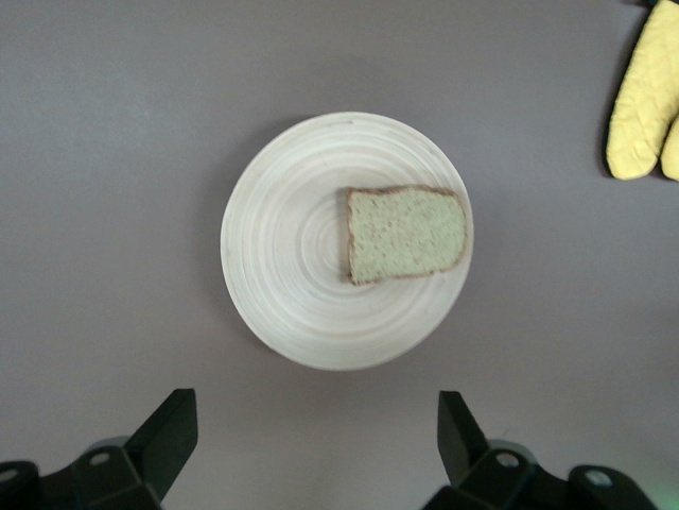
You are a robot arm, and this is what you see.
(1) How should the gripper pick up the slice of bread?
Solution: Grip it lightly by opposite edges so the soft slice isn't crushed or torn.
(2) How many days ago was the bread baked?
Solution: Can't tell from the photo.
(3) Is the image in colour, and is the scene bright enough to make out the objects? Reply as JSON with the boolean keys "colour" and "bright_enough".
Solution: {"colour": true, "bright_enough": true}
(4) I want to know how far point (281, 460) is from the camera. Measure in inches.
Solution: 22.0
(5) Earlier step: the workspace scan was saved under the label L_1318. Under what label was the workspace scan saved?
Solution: L_1318
